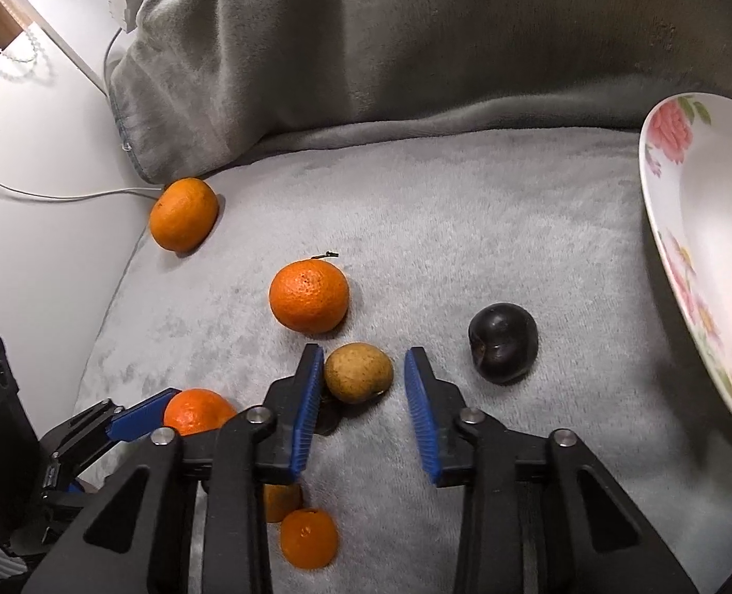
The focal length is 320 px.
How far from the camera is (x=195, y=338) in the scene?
0.656 ft

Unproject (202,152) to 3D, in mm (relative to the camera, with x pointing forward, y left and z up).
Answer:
(282, 175, 152)

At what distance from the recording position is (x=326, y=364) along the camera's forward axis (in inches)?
4.87

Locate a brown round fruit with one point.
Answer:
(358, 372)

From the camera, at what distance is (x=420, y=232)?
15.3 centimetres

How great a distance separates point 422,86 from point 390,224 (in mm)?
97

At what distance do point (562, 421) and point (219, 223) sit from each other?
0.916 ft

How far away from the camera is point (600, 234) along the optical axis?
109 millimetres

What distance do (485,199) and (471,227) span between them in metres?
0.018

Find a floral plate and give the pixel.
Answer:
[694,238]

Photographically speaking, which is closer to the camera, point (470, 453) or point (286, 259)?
point (470, 453)

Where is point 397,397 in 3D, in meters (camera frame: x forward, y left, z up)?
(0.123, -0.013, -0.040)

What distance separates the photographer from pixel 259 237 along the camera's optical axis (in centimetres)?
21.4

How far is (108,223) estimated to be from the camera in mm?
314

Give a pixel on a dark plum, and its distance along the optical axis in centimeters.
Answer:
[502,342], 9.6 centimeters

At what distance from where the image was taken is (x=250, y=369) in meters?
0.164

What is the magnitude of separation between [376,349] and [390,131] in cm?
15.8

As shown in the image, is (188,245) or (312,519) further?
(188,245)

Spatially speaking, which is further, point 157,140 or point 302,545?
point 157,140

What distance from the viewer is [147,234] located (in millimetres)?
345
